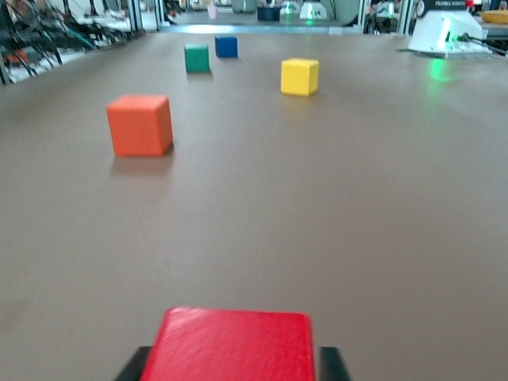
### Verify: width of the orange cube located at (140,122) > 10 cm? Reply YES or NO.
NO

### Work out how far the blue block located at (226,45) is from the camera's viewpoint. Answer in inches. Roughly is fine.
40 in

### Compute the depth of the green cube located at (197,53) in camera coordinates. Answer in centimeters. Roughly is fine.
81 cm

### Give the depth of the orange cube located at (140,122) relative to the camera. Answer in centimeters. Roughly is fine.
37 cm

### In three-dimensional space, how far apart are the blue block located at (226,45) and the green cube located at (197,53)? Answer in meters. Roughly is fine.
0.25 m

